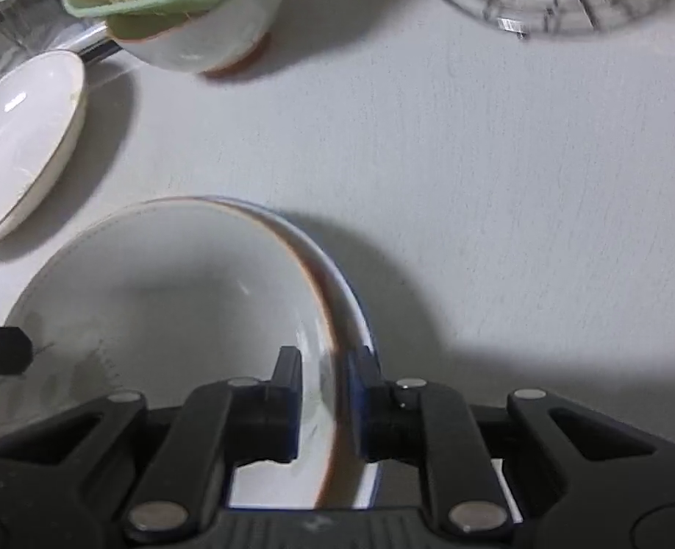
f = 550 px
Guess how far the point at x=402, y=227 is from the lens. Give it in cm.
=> 23.7 cm.
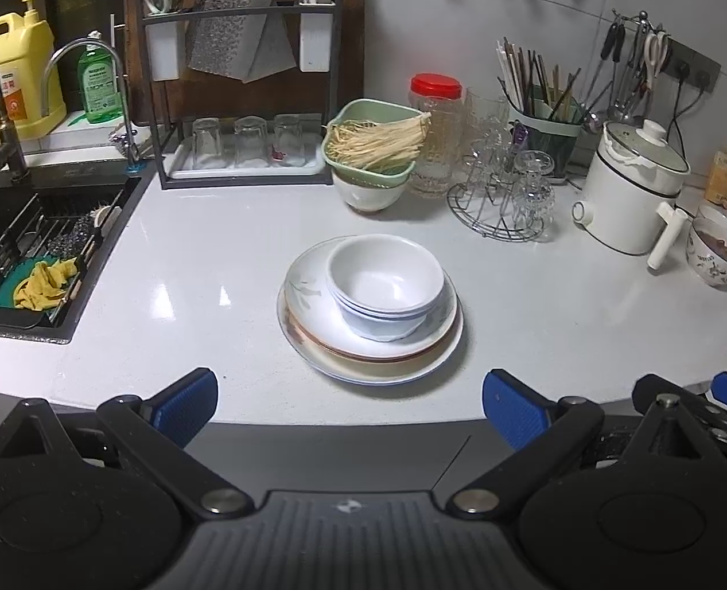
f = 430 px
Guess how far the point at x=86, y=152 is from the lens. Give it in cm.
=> 73.3 cm.
